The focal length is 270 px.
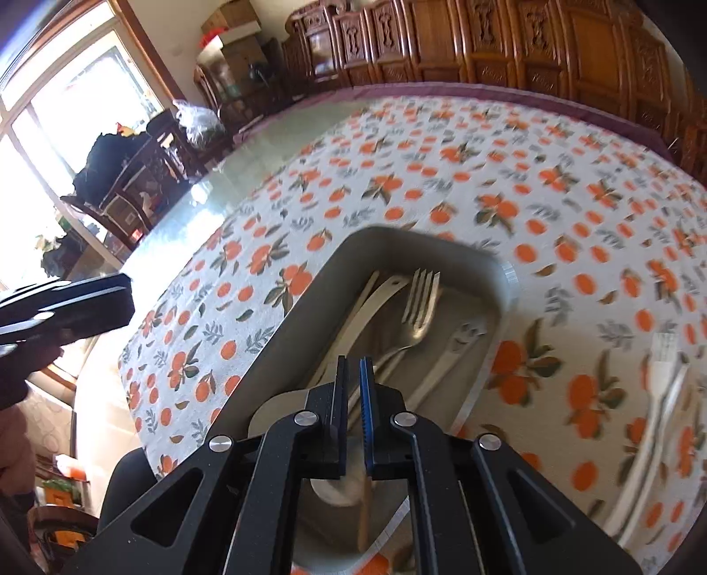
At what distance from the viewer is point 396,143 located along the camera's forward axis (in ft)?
1.21

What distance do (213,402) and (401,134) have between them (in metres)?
0.45

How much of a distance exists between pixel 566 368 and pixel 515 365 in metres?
0.04

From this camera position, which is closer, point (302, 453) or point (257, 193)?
point (302, 453)

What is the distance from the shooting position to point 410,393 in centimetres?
17.0

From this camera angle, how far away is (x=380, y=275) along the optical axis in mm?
226

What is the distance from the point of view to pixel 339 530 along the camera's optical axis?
0.13 meters

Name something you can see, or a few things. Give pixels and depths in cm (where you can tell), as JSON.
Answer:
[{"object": "grey tray", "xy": [495, 270], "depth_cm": 15.0}, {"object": "metal fork", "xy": [420, 305], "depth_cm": 19.4}, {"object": "window", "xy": [89, 133]}, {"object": "smiley-handled utensil", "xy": [451, 354], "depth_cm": 17.4}, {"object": "white ladle", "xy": [367, 310], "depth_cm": 18.7}]

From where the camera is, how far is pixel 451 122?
36.7 cm

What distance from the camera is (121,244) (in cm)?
119.1

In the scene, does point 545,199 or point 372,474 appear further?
point 545,199

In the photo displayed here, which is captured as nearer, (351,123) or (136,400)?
(136,400)

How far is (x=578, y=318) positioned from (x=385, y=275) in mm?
163

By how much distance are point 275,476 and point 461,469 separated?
0.169ft

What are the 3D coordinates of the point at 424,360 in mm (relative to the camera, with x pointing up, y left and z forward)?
(-42, -50, 179)

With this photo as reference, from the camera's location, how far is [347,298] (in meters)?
0.21

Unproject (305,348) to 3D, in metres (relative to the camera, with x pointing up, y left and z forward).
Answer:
(-0.036, 0.033, 0.192)

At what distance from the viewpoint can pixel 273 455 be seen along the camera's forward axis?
6.1 centimetres
